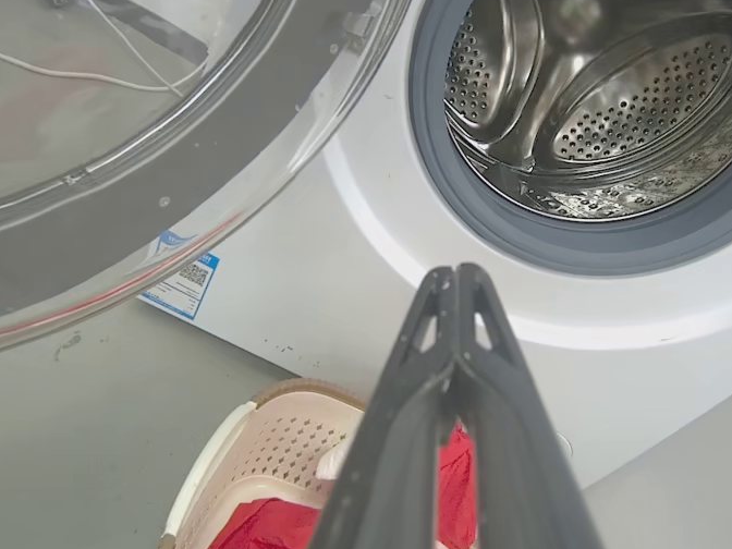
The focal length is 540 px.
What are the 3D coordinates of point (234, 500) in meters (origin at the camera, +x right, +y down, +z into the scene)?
(-0.124, 0.218, 0.555)

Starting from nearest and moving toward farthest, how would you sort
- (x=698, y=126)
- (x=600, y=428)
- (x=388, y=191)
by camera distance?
(x=388, y=191) < (x=600, y=428) < (x=698, y=126)

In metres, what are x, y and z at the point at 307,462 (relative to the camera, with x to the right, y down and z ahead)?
(-0.056, 0.186, 0.557)

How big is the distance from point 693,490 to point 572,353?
56.9cm

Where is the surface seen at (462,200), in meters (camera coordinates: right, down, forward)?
(0.087, -0.067, 0.485)

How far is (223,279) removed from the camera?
591 millimetres

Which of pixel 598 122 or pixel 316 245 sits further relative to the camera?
pixel 598 122

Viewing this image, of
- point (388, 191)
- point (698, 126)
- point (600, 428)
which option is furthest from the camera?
point (698, 126)

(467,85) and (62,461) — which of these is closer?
(62,461)

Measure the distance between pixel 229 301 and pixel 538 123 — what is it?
20.57 inches

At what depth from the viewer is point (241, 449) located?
0.51 m

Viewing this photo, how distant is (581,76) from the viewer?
28.93 inches

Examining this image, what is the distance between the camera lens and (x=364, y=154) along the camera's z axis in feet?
1.58

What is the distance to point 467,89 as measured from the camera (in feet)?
2.58

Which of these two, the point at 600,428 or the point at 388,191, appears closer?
the point at 388,191

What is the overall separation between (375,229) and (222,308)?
8.25 inches

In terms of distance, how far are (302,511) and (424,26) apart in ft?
1.48

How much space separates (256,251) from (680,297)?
1.374 feet

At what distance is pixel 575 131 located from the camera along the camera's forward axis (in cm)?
78.7

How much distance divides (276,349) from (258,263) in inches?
4.74

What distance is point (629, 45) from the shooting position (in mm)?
695

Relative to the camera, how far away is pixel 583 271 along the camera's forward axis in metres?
0.49

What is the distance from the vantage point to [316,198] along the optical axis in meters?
0.50
